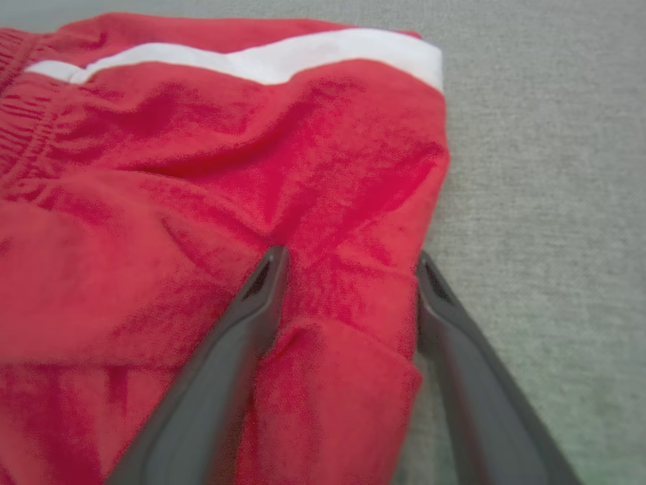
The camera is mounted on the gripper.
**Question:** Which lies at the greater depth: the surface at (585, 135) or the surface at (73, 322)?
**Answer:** the surface at (585, 135)

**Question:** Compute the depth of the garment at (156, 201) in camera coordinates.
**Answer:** 10.1 centimeters

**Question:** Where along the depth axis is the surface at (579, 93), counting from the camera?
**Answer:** 11.5 centimeters

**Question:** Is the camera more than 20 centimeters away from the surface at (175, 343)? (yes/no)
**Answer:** no

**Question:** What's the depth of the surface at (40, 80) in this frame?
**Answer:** 11.4 centimeters

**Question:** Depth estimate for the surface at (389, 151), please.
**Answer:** 9.7 centimeters

